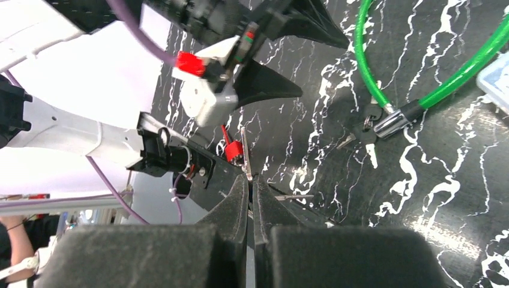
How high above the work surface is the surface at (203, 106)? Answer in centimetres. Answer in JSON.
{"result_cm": 23.1}

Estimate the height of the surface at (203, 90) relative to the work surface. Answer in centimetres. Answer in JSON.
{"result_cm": 23.8}

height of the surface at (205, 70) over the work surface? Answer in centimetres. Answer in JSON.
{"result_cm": 24.1}

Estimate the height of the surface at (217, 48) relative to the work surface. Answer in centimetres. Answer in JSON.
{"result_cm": 20.5}

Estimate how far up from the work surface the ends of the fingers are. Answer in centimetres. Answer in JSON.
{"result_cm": 24.5}

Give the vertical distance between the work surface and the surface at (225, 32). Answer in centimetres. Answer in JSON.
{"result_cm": 20.4}

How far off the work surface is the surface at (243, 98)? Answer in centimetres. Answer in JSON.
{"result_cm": 15.1}

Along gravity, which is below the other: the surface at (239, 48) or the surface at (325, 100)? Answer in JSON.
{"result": "surface at (325, 100)"}

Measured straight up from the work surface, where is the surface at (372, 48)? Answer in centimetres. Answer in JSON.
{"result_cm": 0.0}

